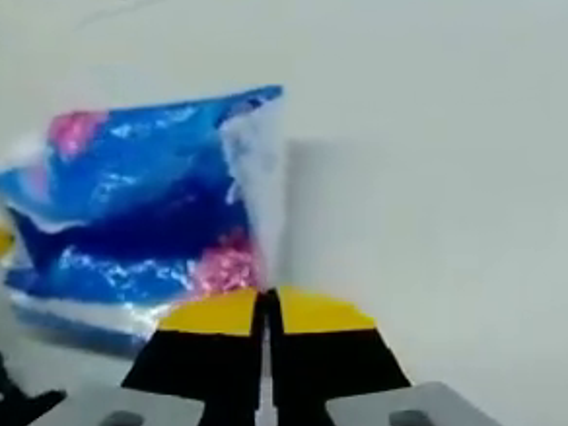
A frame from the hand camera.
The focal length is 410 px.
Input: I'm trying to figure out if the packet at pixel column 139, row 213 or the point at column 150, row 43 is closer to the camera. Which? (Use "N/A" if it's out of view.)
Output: packet at pixel column 139, row 213
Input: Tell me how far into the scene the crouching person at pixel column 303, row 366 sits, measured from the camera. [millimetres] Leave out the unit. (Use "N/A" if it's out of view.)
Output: N/A
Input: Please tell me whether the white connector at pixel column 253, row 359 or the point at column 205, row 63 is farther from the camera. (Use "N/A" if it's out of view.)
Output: N/A
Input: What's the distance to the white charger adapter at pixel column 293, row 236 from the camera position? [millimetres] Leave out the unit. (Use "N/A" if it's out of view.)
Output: N/A
